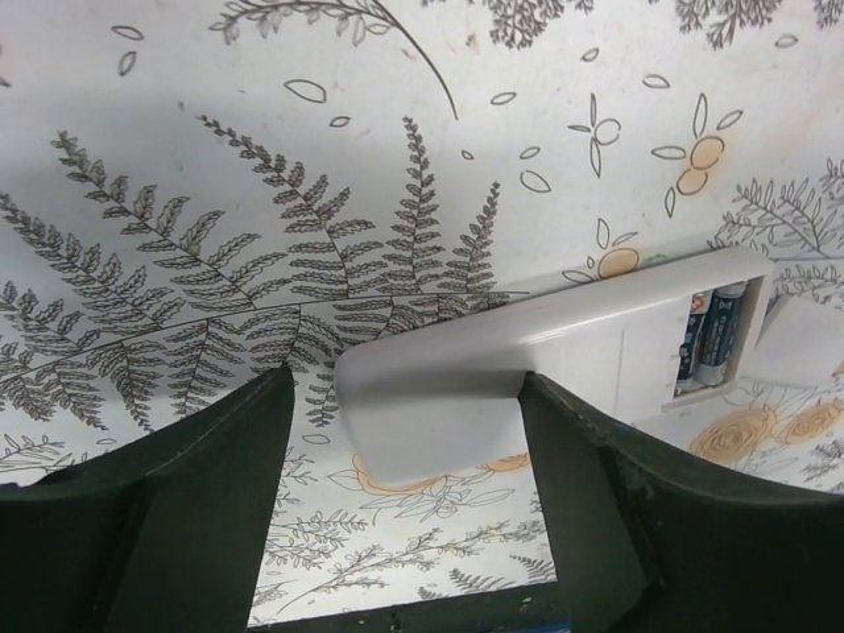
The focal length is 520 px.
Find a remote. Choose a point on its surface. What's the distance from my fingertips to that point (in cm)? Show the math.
Where the fingertips would meet: at (406, 383), depth ≈ 14.9 cm
Remote: at (528, 351), depth ≈ 14.3 cm
Forward = object depth - fingertip depth = 14.3 - 14.9 = -0.6 cm
Right of the fingertips ≈ 3.4 cm
Down from the fingertips ≈ -1.0 cm
Straight-line distance = √(forward² + right² + down²) = √((-0.6)² + 3.4² + (-1.0)²) = 3.6 cm
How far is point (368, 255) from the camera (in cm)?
13.4
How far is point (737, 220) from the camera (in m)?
0.152
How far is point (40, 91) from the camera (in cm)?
9.8
